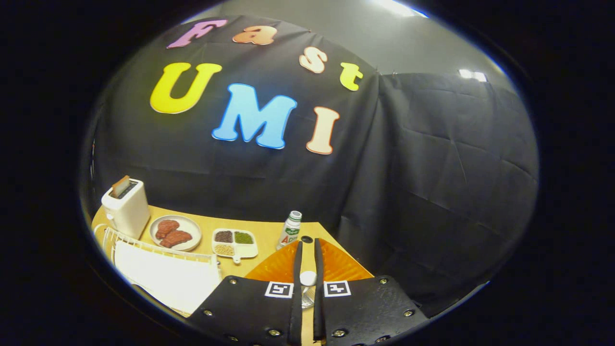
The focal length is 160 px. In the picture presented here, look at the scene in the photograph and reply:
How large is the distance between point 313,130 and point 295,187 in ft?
1.235

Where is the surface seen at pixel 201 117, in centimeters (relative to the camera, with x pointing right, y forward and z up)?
(-47.1, 50.4, 30.1)

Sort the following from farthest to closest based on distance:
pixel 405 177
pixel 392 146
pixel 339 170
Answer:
pixel 339 170 → pixel 392 146 → pixel 405 177

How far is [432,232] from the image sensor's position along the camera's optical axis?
0.583 meters

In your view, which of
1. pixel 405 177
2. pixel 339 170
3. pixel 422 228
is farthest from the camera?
pixel 339 170

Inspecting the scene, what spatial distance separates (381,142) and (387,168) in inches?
7.92

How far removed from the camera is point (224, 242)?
44.3 cm

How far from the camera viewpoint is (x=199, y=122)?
1.664ft

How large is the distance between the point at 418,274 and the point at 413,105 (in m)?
1.161

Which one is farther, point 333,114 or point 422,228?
point 333,114

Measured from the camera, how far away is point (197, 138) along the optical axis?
52.7 centimetres

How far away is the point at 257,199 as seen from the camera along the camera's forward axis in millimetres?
783

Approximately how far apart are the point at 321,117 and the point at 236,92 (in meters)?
0.484

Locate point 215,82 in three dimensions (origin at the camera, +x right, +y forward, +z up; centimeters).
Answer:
(-42.6, 46.8, 49.1)

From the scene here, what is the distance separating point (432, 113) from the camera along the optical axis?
2.103ft

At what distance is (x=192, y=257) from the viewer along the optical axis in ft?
1.001

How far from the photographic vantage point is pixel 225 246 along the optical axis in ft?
1.401

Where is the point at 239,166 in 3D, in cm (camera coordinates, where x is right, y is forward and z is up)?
(-33.4, 68.2, 6.8)

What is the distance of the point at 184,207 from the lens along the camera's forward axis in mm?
564

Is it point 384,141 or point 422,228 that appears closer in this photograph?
point 422,228

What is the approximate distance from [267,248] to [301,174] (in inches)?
19.36

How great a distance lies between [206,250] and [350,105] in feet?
3.747

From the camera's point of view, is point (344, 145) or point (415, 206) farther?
point (344, 145)
